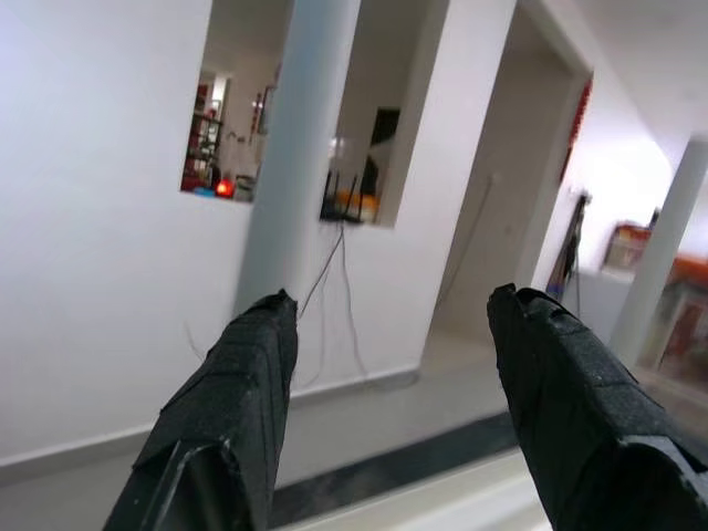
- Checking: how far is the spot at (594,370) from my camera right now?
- roughly 0.067 m
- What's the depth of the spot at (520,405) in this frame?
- roughly 0.082 m
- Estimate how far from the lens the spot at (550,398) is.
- roughly 0.071 m
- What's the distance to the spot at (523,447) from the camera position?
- roughly 0.081 m
